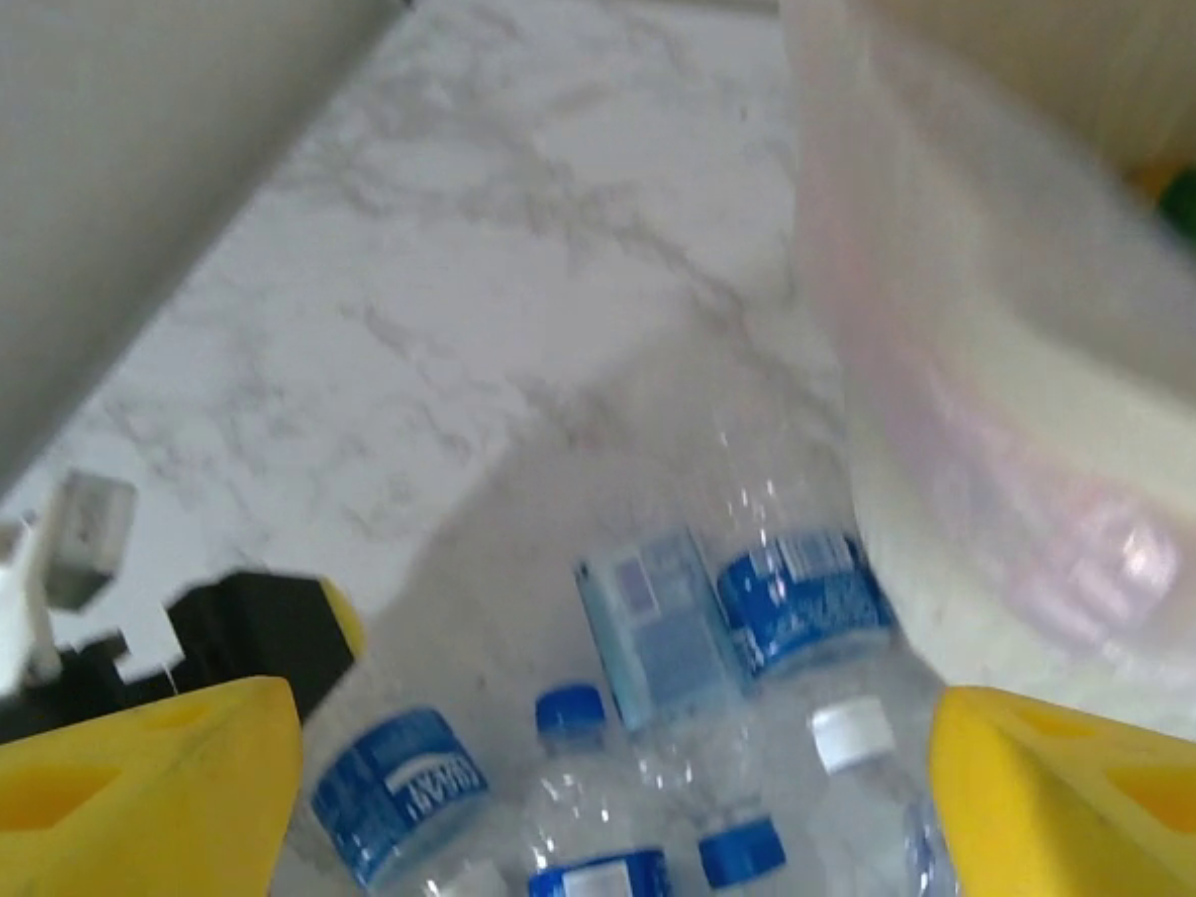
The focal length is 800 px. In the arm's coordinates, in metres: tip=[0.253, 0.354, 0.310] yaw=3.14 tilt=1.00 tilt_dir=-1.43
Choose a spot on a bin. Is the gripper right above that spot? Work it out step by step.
Bin: pixel (1035, 332)
Going straight down, the gripper lands at: (763, 851)
Offset right in the image ≈ 0.058 m
Offset up in the image ≈ 0.046 m
Image right, in the arm's axes = (cos(yaw), sin(yaw)) = (cos(3.14), sin(3.14)) = (-1.000, 0.002)
Image up, in the arm's axes = (-sin(yaw), cos(yaw)) = (-0.002, -1.000)
Move = offset right · image right + offset up · image up = 0.058 · (-1.000, 0.002) + 0.046 · (-0.002, -1.000) = (-0.058, -0.046) m
Target = tip + move = (0.253, 0.354) + (-0.058, -0.046) = (0.195, 0.308) m
Length of the move = √((-0.058)² + (-0.046)²) = 0.074 m
Lined up (within 0.02 m)? 0.074 ≥ 0.02, so no
